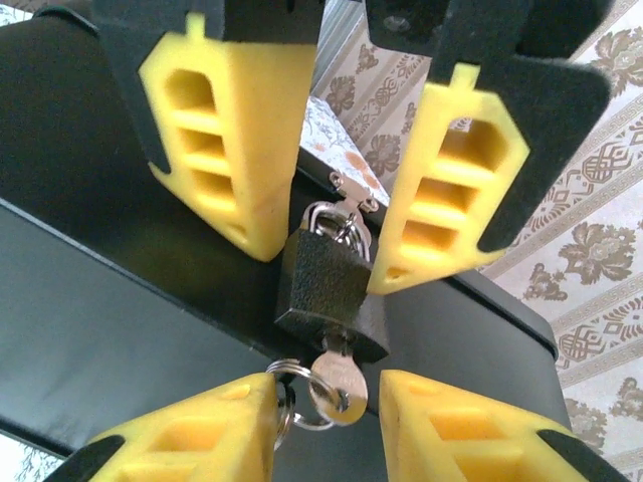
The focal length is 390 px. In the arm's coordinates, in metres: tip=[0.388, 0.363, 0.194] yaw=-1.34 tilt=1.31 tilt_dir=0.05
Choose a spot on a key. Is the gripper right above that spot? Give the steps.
Key: pixel (336, 367)
Spot straight below the gripper: (329, 390)
Gap right in the picture ≈ -0.001 m
Gap up in the picture ≈ 0.003 m
Picture right, in the arm's axes = (cos(yaw), sin(yaw)) = (cos(-1.34), sin(-1.34)) = (0.229, -0.973)
Picture up, in the arm's axes = (-sin(yaw), cos(yaw)) = (0.973, 0.229)
Move = gap right × picture right + gap up × picture up = -0.001 × (0.229, -0.973) + 0.003 × (0.973, 0.229) = (0.003, 0.002) m
Target = tip + move = (0.388, 0.363) + (0.003, 0.002) = (0.391, 0.365) m
Length of the move = √(0.003² + 0.002²) = 0.004 m
Lined up (within 0.02 m)? 0.004 < 0.02, so yes
